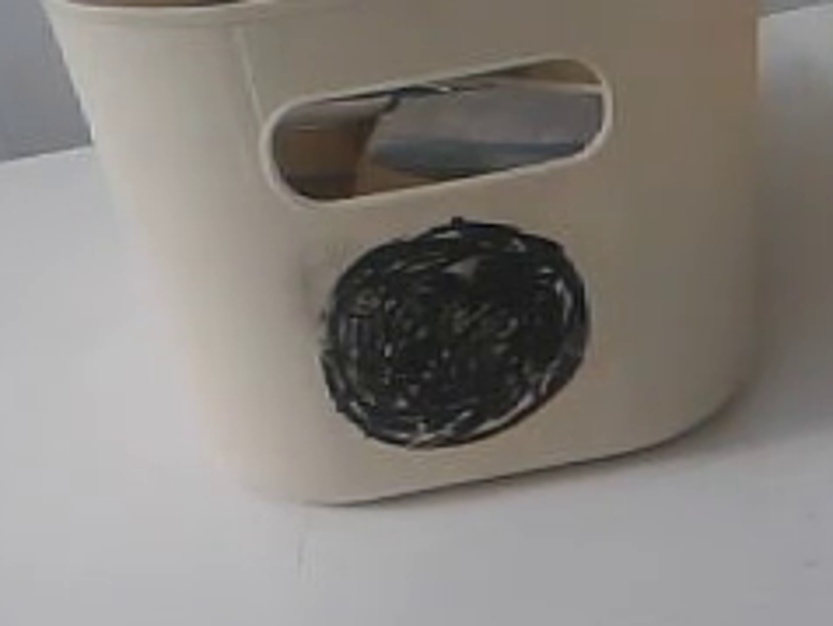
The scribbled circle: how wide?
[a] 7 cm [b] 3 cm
a
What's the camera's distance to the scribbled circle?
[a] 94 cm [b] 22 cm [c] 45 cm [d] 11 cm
c
